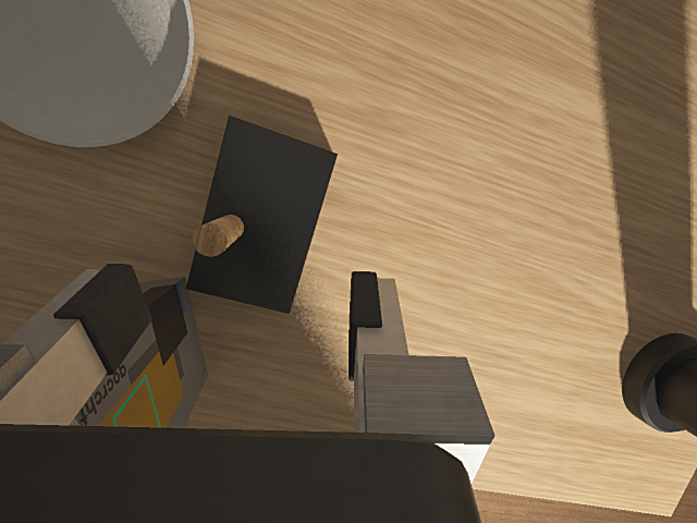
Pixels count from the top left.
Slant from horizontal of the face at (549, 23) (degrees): 0
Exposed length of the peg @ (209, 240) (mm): 57
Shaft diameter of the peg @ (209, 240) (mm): 15
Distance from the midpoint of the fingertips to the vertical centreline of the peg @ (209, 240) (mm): 25
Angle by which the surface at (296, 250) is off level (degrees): 0
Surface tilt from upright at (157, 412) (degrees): 0
